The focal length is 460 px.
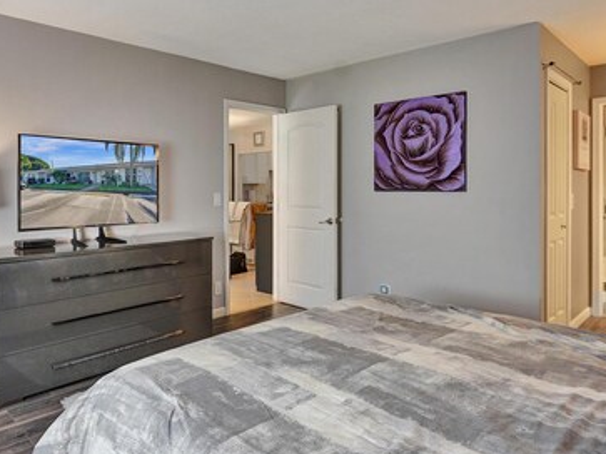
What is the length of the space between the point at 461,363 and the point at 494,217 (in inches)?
85.4

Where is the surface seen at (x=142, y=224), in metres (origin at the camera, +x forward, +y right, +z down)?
(3.63, -1.34, -0.02)

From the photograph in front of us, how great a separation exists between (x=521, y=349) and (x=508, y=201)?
1900mm

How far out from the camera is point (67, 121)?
3.16 m

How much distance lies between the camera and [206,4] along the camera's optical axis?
9.16ft

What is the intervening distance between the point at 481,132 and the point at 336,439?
10.1ft

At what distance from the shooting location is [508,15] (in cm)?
331

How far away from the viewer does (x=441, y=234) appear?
159 inches

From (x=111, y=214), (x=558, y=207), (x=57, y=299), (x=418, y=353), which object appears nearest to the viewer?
(x=418, y=353)

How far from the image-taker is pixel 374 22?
3.31 m

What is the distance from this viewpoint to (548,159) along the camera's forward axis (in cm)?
368

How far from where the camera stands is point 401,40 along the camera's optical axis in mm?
3779

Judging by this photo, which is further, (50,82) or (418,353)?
(50,82)

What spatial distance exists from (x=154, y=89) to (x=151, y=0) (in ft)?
3.63

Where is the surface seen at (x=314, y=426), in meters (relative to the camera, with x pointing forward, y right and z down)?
(1.33, 0.02, 0.55)

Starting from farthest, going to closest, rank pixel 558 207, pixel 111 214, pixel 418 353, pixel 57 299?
pixel 558 207, pixel 111 214, pixel 57 299, pixel 418 353

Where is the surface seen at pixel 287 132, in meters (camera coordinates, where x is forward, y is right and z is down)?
(4.89, -0.19, -1.03)

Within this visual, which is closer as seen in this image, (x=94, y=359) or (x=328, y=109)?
(x=94, y=359)

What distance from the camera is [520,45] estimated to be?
3533mm

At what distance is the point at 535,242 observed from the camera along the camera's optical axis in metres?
3.57

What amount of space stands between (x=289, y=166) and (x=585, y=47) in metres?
2.75

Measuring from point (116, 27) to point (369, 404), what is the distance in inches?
120

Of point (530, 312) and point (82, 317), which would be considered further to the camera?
point (530, 312)
